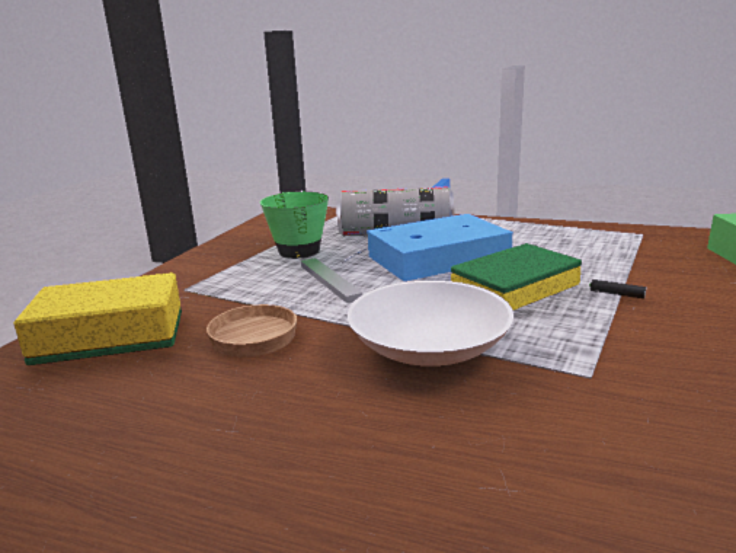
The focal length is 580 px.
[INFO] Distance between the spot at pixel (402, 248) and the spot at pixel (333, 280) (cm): 7.2
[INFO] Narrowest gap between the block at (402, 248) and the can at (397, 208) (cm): 1.0
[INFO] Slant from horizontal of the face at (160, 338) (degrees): 89
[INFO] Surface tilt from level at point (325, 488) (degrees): 0
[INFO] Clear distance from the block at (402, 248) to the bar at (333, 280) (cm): 5.1
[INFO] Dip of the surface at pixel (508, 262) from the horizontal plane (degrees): 0
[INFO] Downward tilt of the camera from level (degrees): 22
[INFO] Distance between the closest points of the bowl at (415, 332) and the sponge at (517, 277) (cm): 2.0
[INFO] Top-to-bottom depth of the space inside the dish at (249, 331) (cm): 0.9
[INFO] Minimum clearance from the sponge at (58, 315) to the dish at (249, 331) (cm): 2.6
